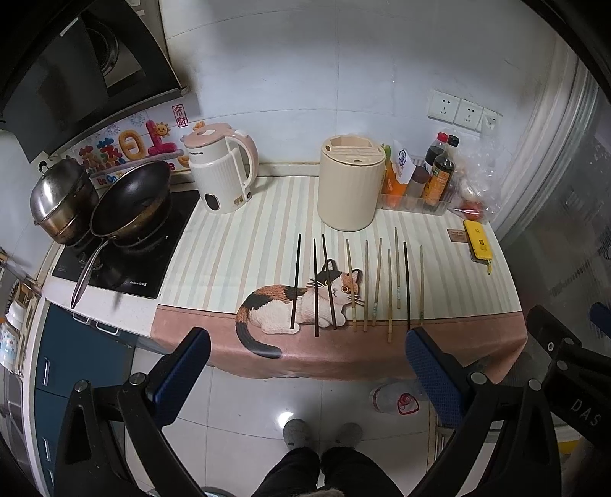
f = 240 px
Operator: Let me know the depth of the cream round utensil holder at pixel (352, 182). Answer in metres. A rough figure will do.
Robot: about 0.47 m
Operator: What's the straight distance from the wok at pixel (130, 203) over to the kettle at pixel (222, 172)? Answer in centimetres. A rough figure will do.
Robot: about 37 cm
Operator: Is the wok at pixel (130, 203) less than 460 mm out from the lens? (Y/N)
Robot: N
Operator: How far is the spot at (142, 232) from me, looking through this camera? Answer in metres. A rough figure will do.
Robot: about 0.51 m
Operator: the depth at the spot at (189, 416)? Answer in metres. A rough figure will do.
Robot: about 0.93 m
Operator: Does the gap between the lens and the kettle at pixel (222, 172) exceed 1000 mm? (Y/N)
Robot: N
